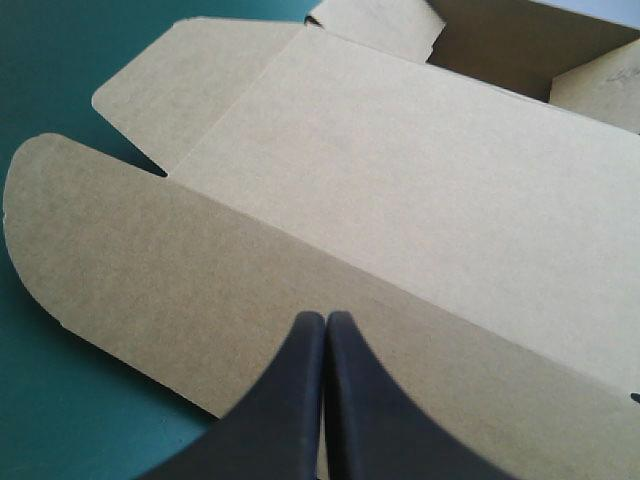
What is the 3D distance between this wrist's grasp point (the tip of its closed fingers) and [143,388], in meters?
0.18

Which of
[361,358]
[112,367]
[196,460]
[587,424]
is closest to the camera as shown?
[196,460]

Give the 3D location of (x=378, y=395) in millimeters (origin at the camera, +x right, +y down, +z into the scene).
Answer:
(10, 30, 82)

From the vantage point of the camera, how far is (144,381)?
27.1 cm

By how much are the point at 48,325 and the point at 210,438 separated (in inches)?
10.27

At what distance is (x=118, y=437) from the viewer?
0.814ft

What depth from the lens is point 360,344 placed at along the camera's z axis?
100 mm

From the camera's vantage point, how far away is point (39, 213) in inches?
11.42

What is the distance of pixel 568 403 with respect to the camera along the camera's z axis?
0.716 feet

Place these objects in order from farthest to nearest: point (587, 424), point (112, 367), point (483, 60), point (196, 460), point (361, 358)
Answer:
point (483, 60), point (112, 367), point (587, 424), point (361, 358), point (196, 460)

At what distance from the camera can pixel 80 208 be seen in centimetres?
28.6

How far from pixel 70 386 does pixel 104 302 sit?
47 millimetres

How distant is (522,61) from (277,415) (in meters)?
0.55

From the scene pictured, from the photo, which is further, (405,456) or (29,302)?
(29,302)

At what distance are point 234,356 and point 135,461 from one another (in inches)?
2.71

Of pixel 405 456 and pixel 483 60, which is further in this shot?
pixel 483 60

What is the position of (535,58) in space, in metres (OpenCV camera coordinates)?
(0.228, -0.167, 0.526)

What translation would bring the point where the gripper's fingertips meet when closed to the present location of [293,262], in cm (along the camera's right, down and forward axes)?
(-1.5, -0.8, 13.7)

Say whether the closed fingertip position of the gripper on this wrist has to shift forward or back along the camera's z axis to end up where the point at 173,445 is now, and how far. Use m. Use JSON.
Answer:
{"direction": "forward", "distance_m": 0.127}

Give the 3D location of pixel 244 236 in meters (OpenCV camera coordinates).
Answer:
(-0.040, 0.011, 0.268)

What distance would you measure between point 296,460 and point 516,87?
57.2 cm

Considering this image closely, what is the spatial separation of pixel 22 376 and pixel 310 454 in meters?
0.26

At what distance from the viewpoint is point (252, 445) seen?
2.61 inches

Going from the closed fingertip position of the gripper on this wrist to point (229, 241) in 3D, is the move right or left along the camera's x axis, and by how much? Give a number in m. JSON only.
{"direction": "left", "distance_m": 0.050}

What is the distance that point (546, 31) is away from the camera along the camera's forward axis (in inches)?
19.77

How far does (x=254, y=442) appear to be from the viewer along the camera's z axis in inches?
2.65

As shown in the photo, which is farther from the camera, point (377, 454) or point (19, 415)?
point (19, 415)
